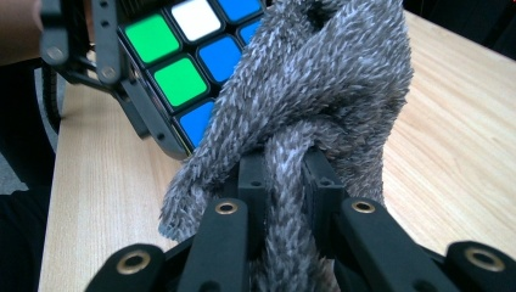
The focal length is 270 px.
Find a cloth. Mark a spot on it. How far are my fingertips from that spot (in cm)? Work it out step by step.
Where the fingertips would meet: pixel (278, 161), depth ≈ 11.2 cm
Cloth: pixel (317, 102), depth ≈ 8.4 cm
Forward = object depth - fingertip depth = 8.4 - 11.2 = -2.8 cm
Right of the fingertips ≈ 1.0 cm
Down from the fingertips ≈ -2.0 cm
Straight-line distance = √(forward² + right² + down²) = √((-2.8)² + 1.0² + (-2.0)²) = 3.6 cm
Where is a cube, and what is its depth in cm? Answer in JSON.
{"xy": [184, 55], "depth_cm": 12.5}
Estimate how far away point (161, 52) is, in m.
0.122
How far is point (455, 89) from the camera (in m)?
0.336
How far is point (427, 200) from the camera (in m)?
0.224
